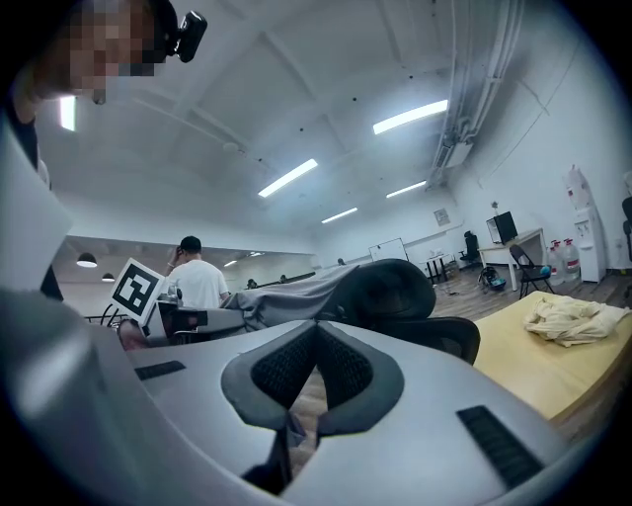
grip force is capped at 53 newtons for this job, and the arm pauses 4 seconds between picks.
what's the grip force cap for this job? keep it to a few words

53 newtons

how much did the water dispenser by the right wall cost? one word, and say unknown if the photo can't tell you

unknown

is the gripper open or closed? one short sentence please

it looks closed, with the two black fingers meeting at the far end.

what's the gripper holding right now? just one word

nothing

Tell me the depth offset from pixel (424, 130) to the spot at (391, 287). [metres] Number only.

-1.92

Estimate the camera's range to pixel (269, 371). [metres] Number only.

0.06

